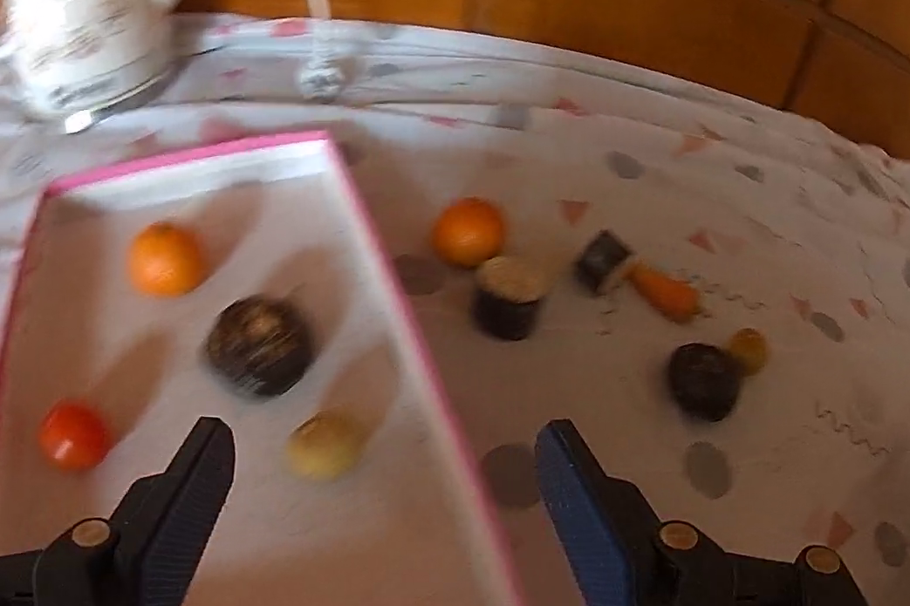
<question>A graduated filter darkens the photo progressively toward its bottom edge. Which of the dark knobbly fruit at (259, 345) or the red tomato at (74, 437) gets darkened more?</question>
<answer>The red tomato</answer>
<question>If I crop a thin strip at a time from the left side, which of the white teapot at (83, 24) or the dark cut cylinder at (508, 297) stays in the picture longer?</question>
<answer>The dark cut cylinder</answer>
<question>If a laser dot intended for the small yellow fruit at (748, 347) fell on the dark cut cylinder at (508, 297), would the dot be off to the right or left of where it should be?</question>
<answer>Left</answer>
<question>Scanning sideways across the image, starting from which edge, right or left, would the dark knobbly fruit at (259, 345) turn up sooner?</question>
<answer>Left</answer>
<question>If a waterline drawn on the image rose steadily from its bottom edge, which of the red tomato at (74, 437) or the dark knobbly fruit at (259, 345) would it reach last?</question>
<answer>The dark knobbly fruit</answer>
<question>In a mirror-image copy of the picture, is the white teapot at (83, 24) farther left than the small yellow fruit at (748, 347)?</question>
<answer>No</answer>
